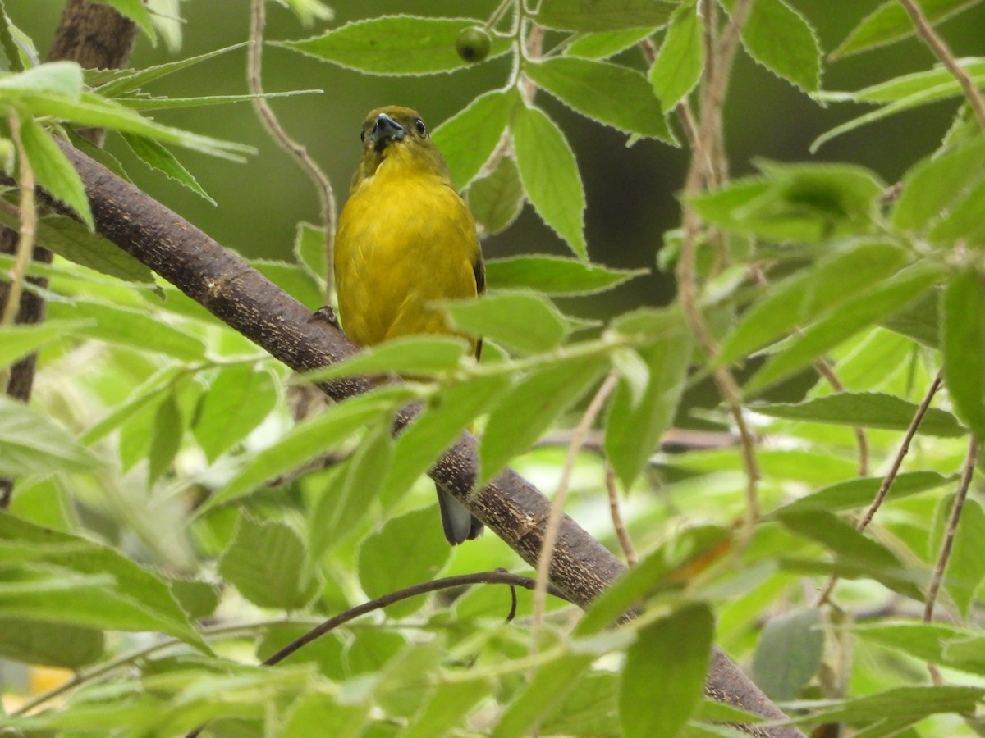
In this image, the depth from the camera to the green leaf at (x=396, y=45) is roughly 64 cm.
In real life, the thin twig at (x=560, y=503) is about 7 cm long.
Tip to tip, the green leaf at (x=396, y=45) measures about 7 cm.
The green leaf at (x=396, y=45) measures 2 cm across.
